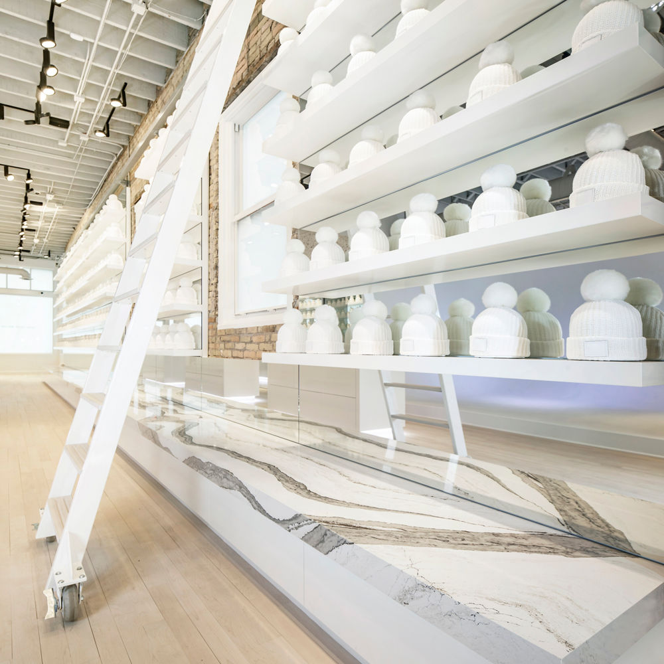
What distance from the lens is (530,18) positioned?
1.41 m

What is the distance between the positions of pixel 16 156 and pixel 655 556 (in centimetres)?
955

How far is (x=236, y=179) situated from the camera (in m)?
4.19

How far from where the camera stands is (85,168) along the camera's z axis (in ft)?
28.4

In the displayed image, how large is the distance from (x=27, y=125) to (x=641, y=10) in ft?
24.3

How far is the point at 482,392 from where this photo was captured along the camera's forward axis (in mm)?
1392

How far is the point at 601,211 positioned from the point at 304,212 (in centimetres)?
137

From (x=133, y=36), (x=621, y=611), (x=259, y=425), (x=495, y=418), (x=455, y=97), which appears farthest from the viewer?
(x=133, y=36)

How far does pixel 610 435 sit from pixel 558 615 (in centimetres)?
46

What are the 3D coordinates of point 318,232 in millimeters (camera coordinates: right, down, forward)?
(-58, -422, 2031)

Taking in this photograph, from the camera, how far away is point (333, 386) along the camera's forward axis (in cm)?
206

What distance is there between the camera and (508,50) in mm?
1340

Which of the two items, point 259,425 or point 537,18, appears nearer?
point 537,18

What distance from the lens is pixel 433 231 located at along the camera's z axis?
5.08 ft

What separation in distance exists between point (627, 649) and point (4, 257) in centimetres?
1900

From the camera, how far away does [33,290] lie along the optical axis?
53.3 ft

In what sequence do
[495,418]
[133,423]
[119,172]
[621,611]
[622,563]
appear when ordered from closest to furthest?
[621,611], [622,563], [495,418], [133,423], [119,172]

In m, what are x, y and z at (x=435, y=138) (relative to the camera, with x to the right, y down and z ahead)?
(0.32, -0.59, 1.46)

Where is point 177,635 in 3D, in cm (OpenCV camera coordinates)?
(-46, 91, 143)

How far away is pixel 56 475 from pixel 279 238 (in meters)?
2.16

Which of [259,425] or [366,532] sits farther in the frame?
[259,425]

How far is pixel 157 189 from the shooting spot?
7.27 feet

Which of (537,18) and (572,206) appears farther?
(537,18)
